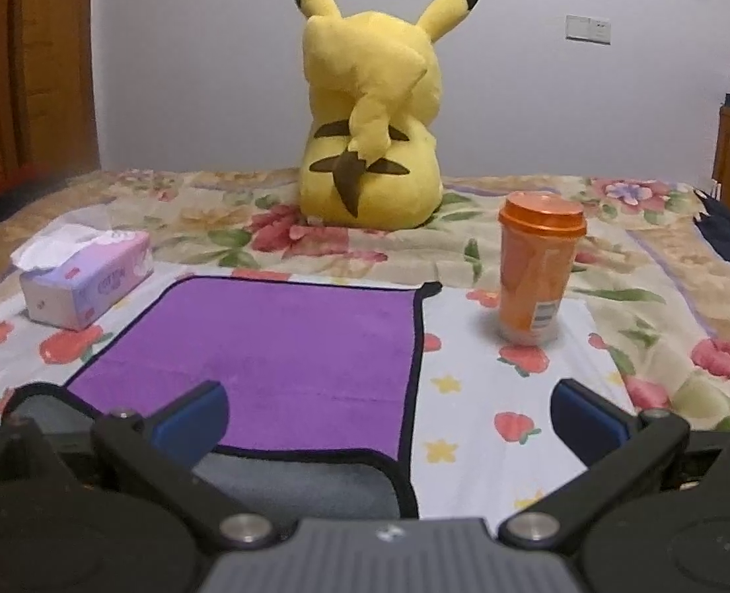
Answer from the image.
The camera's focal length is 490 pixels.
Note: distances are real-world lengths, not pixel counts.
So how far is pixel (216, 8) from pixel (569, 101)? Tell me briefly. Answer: The distance from pixel (216, 8) to pixel (569, 101) is 4.4 ft.
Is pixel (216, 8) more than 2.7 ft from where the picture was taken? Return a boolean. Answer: true
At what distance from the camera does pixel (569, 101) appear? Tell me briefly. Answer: Pixel (569, 101) has a depth from the camera of 5.0 ft.
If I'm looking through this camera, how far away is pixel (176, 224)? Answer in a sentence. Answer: From where the picture was taken, pixel (176, 224) is about 2.7 ft away.
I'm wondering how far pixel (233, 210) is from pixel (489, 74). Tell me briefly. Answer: Pixel (489, 74) and pixel (233, 210) sit about 3.7 ft from each other.
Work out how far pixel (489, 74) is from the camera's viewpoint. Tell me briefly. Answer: The distance between the lens and pixel (489, 74) is 5.0 ft.
